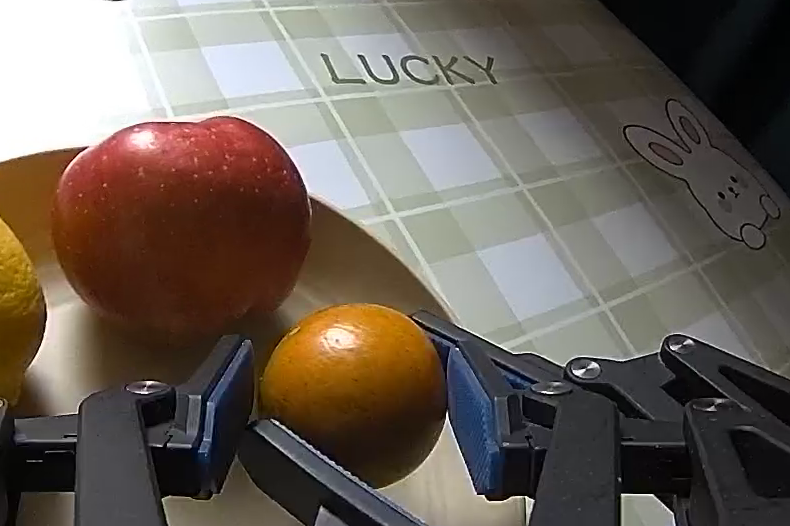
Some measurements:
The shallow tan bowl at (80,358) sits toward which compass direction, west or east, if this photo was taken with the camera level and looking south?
east
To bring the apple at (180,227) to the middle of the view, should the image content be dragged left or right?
right
